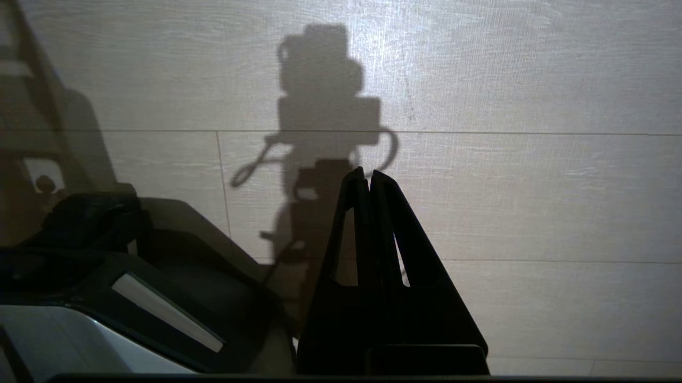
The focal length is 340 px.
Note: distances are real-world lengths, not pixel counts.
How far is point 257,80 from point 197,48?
7.9cm

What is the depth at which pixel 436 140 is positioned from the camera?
454mm

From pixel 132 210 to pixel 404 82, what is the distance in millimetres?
401

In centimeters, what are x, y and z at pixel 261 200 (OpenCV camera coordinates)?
(-11.7, 1.1, 49.5)

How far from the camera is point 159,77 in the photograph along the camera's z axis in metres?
0.433

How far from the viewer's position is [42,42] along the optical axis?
0.420m

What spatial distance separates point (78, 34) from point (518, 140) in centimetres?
56.5

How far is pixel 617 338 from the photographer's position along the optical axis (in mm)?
583

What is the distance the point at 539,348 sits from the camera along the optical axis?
589mm

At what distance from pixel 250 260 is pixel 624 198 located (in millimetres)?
549

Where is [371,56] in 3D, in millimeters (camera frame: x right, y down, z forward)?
(33, -165, 418)

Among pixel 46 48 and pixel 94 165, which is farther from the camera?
pixel 94 165

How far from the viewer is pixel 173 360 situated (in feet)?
0.946

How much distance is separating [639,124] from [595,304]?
292mm

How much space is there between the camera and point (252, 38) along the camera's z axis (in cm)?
41.4

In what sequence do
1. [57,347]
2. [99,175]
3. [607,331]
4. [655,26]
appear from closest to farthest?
1. [57,347]
2. [655,26]
3. [99,175]
4. [607,331]

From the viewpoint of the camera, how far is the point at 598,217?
0.494m

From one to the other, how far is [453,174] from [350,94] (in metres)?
0.176

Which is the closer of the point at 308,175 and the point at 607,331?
the point at 308,175

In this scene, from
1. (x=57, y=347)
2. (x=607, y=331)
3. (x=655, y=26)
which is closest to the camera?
(x=57, y=347)

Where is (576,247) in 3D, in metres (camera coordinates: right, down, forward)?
(0.348, 0.082, 0.513)

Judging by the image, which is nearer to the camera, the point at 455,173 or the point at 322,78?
the point at 322,78

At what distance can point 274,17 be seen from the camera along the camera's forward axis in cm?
40.5
